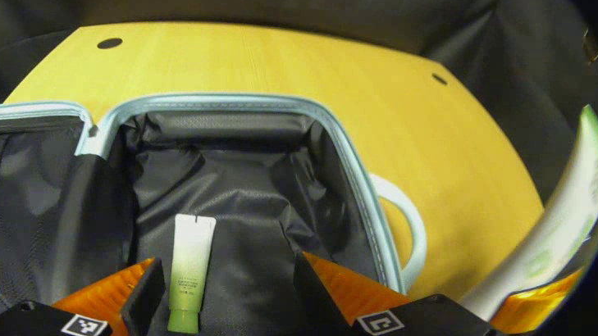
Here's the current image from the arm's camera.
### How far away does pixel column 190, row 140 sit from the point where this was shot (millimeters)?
251 mm

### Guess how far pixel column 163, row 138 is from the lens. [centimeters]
23.9 cm

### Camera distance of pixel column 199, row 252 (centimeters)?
20.3 cm

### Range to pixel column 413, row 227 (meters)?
0.304 m

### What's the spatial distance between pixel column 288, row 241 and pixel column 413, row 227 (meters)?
0.169 m

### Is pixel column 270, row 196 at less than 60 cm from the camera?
yes

